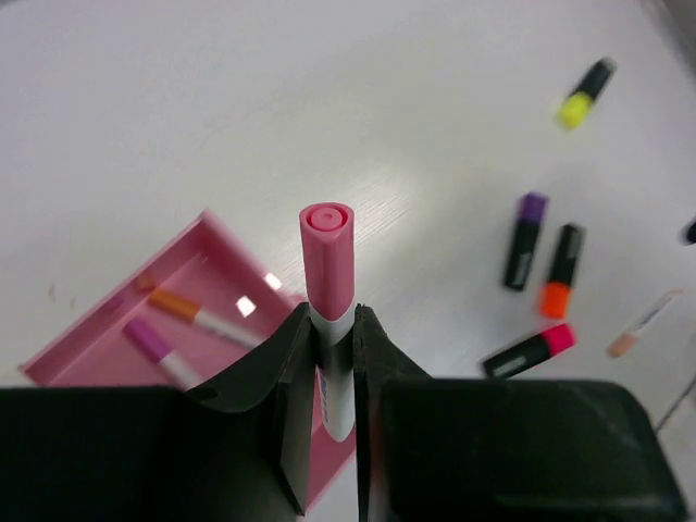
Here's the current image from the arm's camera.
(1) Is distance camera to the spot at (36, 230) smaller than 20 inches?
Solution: yep
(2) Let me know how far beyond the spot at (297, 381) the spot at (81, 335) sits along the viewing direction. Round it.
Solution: 5 inches
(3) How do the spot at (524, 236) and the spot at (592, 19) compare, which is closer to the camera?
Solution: the spot at (524, 236)
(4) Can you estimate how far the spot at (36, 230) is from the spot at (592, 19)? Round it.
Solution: 25 inches
